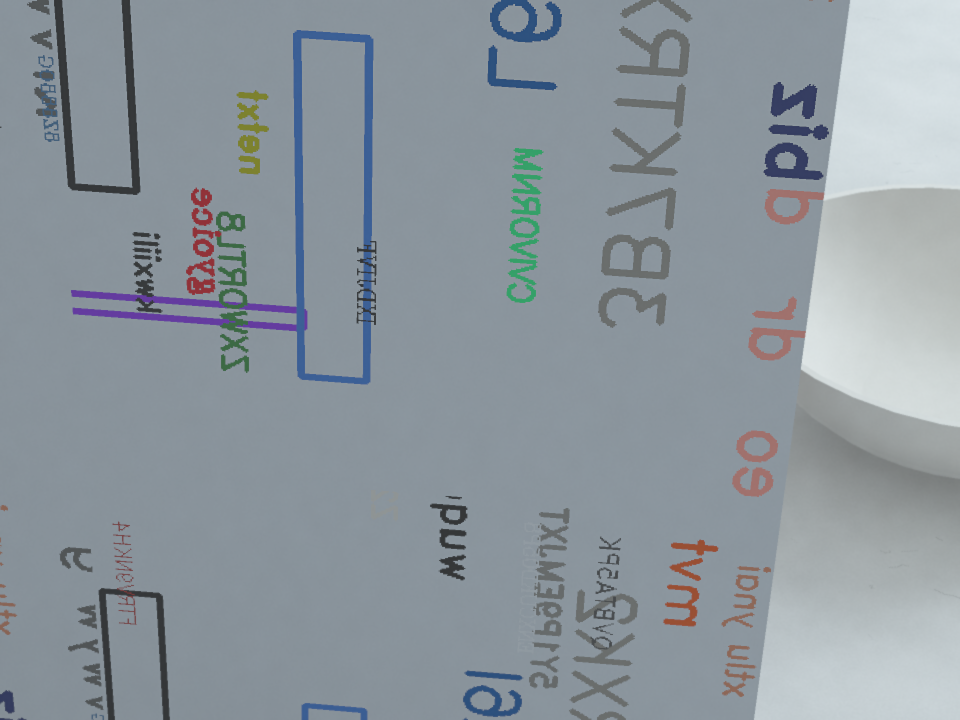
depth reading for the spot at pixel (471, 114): 44.8 centimeters
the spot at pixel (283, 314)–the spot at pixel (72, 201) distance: 5.2 centimeters
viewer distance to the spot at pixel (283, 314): 47.8 centimeters
